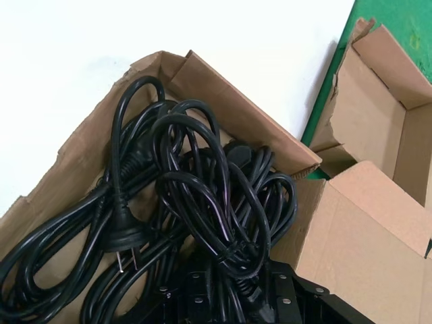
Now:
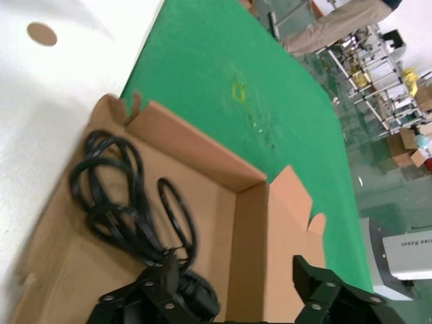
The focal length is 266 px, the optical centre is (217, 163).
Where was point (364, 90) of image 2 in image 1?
out of view
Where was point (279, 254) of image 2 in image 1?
out of view
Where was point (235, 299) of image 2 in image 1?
[402, 168]
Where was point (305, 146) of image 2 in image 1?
out of view
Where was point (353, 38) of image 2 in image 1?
out of view
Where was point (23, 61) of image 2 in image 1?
out of view
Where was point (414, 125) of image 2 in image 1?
out of view
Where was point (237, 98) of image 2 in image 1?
[413, 46]
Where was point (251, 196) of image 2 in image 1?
[422, 111]
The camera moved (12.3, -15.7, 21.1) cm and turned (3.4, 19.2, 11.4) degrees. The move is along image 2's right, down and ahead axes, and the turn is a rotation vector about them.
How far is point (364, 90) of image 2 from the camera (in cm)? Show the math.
In image 1: out of view, so can't triangulate
Estimated depth ~ 412.6 cm
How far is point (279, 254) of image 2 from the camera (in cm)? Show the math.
In image 1: out of view, so can't triangulate
Estimated depth ~ 30.8 cm
